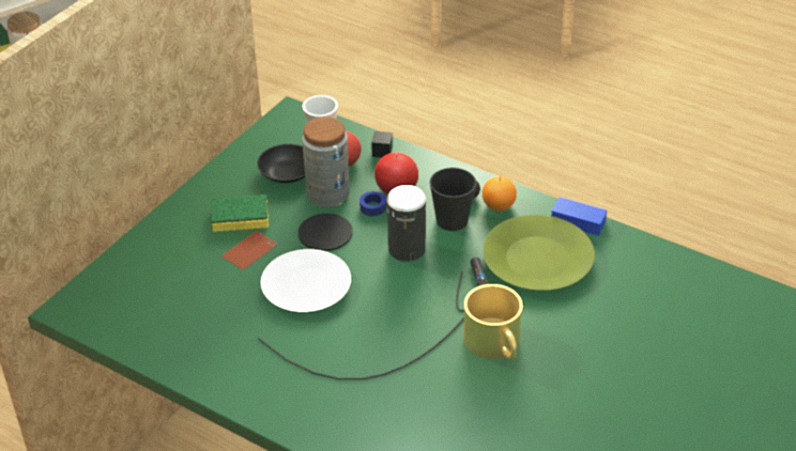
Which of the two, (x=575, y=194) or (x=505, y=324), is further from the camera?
(x=575, y=194)

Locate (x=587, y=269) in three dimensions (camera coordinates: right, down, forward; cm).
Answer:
(32.0, 7.4, 225.7)

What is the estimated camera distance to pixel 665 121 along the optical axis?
12.003 ft

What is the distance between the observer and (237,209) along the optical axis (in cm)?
237.2

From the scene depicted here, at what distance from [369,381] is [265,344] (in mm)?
188

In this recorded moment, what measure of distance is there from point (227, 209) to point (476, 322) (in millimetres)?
544

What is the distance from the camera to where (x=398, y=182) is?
238.6 cm

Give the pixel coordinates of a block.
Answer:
(381, 144)

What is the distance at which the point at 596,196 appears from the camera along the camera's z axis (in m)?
3.422

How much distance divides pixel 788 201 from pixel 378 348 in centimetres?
163.8

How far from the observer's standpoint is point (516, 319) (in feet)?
6.871

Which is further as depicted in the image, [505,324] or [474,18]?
[474,18]

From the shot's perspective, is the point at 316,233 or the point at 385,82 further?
the point at 385,82

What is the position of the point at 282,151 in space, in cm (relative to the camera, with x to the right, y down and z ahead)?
(-21.8, -13.9, 251.0)

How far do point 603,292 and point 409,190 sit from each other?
1.208ft

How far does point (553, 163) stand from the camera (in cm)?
352.5

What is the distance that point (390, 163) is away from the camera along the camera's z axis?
7.843 ft

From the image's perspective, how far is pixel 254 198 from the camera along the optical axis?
2393mm

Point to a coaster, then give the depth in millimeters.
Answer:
(325, 232), 2356 millimeters
